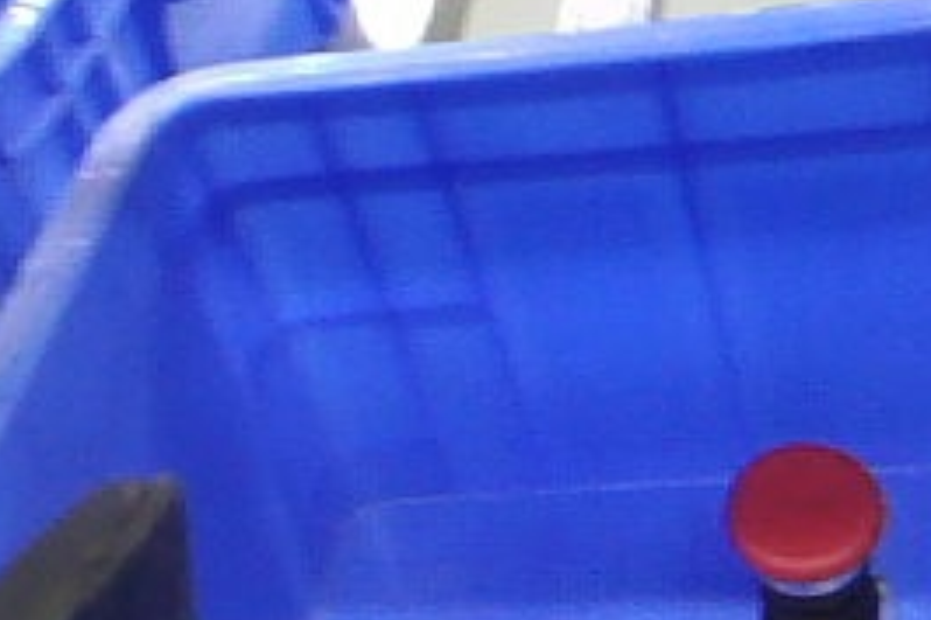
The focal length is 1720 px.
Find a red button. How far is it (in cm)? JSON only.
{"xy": [803, 502], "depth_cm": 41.6}
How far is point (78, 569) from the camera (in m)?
0.097
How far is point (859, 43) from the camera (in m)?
0.420
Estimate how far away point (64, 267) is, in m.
0.404
